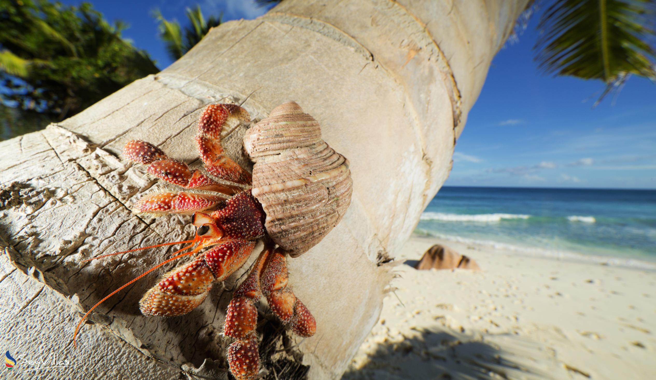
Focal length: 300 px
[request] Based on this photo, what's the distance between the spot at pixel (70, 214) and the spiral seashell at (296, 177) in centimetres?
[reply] 8.7
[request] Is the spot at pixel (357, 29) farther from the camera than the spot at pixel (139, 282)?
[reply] yes
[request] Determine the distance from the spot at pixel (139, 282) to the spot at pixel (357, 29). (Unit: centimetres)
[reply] 16.9
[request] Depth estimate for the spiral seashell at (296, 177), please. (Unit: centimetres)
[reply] 12.9
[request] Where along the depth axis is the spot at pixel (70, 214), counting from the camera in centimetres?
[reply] 11.3
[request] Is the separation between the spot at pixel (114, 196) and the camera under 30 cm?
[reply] yes
